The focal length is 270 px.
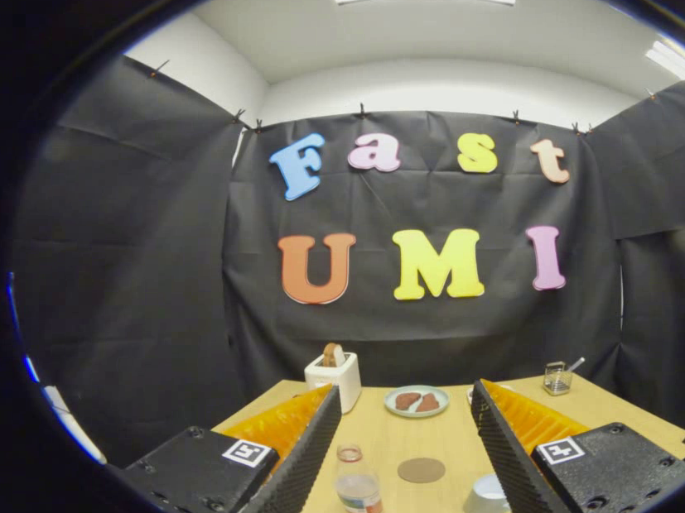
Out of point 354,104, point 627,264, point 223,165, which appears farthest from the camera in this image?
point 354,104

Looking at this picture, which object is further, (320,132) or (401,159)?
(320,132)

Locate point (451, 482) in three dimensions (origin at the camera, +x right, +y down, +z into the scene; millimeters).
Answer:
(167, 482, 298)

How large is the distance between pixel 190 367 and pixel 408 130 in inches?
60.81

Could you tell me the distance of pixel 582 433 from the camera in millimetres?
44

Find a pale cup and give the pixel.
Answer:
[487, 496]

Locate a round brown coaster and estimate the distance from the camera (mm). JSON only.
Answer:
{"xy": [421, 470], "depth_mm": 360}

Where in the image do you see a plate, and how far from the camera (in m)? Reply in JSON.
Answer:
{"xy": [417, 401], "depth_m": 0.678}

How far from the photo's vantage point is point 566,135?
0.97 metres

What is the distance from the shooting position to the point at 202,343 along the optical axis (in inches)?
38.63

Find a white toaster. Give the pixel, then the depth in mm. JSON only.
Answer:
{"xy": [335, 378], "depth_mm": 688}

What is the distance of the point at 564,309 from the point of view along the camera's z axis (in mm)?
826

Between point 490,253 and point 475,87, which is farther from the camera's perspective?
point 475,87

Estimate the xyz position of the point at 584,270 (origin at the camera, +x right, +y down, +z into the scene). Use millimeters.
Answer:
(1034, 43, 834)

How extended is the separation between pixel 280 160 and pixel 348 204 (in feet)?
1.62

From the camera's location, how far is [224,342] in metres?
1.08

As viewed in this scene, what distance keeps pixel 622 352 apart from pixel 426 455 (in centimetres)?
111.3

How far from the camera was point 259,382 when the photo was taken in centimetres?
106.5

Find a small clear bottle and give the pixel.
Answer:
(358, 483)

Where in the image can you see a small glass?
(557, 377)

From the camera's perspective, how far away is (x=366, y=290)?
1.04m

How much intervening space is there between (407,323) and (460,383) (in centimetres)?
35.4

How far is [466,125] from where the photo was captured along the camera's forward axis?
1.13 metres
